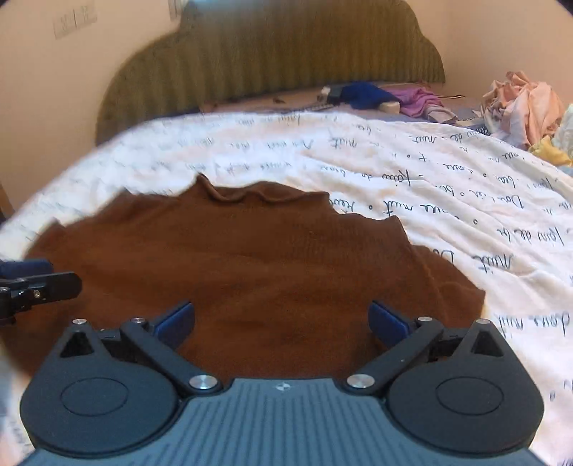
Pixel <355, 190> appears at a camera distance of 29 centimeters.
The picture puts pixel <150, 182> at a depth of 34 centimeters.
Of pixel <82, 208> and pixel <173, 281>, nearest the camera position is pixel <173, 281>.
